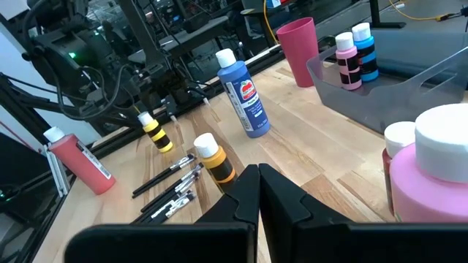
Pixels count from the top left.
How long would the red bottle @ (69, 149) be if I held it up to a ruler, in centimeters? Answer: 16.5 cm.
Sanity check: how long is the blue bottle @ (232, 73) really, in centimeters? Answer: 16.5 cm.
How far should the jaws open to grab the red bottle @ (69, 149), in centimeters? Answer: 4.9 cm.
Measure the width of the blue bottle @ (232, 73) from the image. Use centimeters. Answer: 4.5 cm.
How far is the red cup from where the picture was taken, in centimeters? Answer: 46.1 cm.
Farther one, the red bottle @ (69, 149) or the blue bottle @ (232, 73)? Answer: The red bottle.
